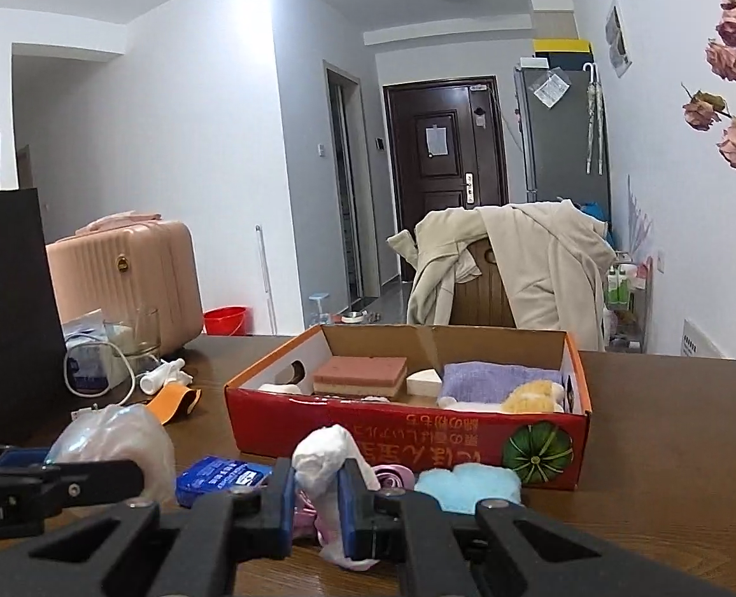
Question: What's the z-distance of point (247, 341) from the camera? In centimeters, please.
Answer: 82.5 centimeters

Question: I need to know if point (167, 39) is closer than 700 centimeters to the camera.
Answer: yes

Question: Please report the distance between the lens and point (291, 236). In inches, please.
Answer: 117.2 inches

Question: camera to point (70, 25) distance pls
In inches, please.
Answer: 99.7 inches

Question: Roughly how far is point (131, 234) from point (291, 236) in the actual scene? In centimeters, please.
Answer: 233.2 centimeters

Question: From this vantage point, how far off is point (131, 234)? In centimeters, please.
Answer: 66.7 centimeters

